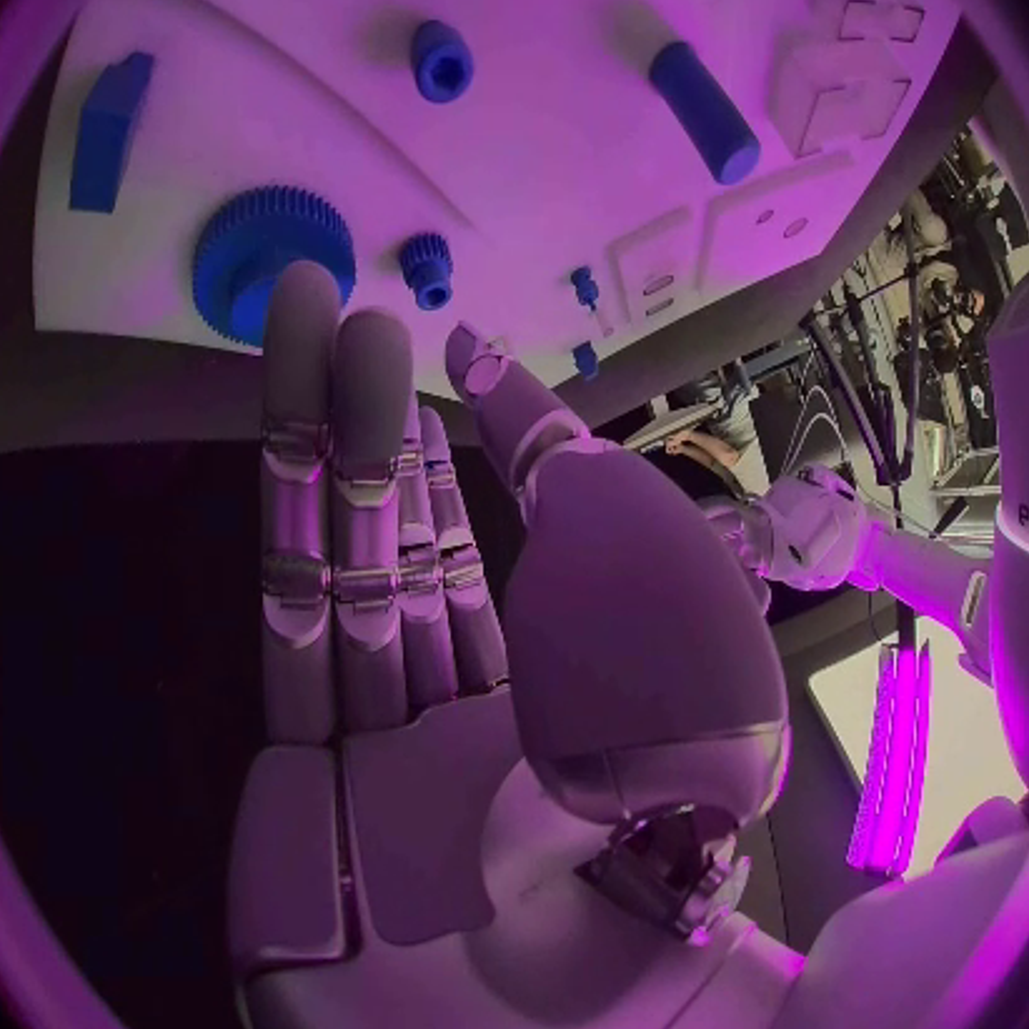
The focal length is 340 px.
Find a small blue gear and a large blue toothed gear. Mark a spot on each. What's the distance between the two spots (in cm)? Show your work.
Small blue gear: pixel (424, 269), depth ≈ 12.1 cm
Large blue toothed gear: pixel (261, 264), depth ≈ 7.8 cm
Gap in the image plane ≈ 4.5 cm
Depth gap = 12.1 - 7.8 = 4.3 cm
Distance = sqrt(gap in the image plane^2 + depth gap^2) = sqrt(4.5^2 + 4.3^2) = 6.2 cm
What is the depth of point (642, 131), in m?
0.10
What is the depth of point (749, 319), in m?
0.37
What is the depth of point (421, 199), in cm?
10.5
